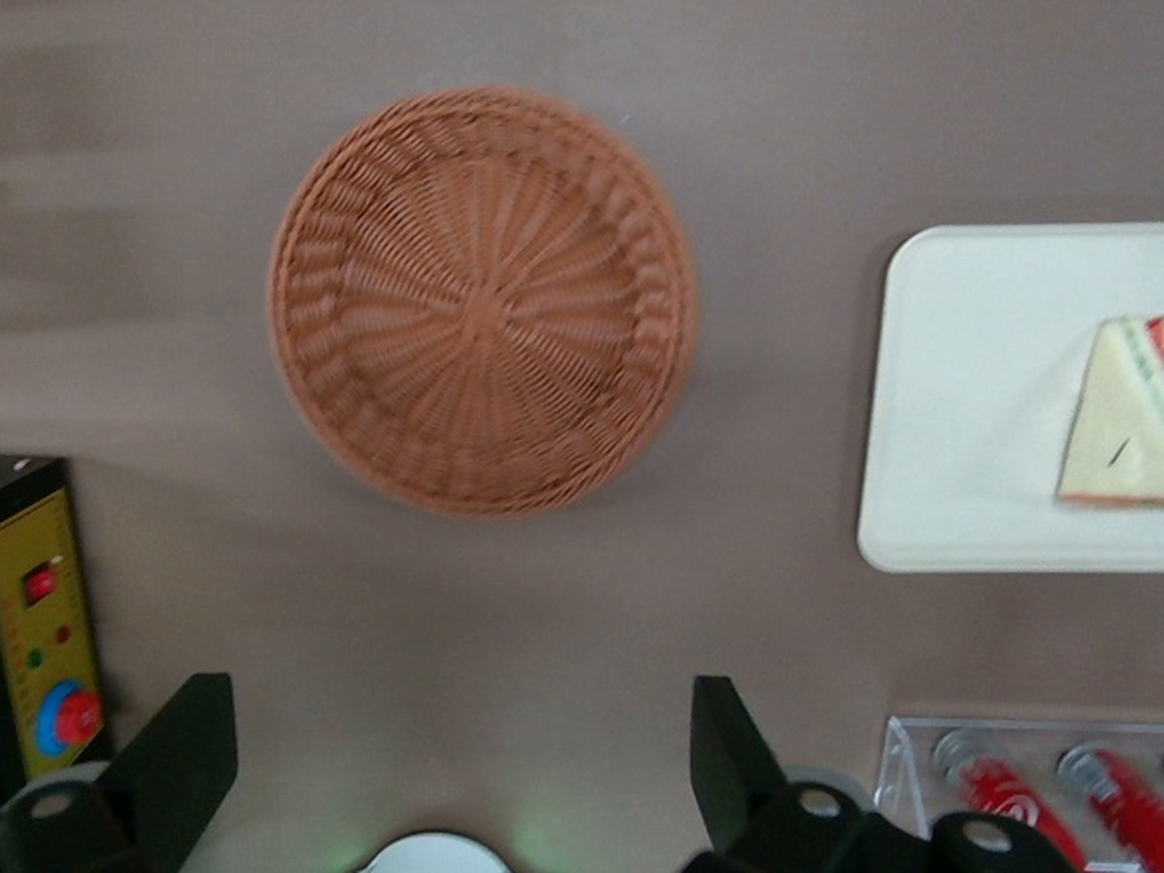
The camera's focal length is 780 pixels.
If you had to point to where the sandwich at (1116, 416) isn't, would you point right or left of centre?
Answer:
Left.
Does dragging the sandwich at (1116, 416) rightward take it away from the middle of the image?
Answer:
Yes.
In which direction, left or right, would the tray at (964, 408) travel across the frame if it were taken away from the middle?
Answer:
Right.
If the robot turned its wrist camera as little as possible so that the tray at (964, 408) just slipped out of view, would it turn left or right?
Answer:
Left.
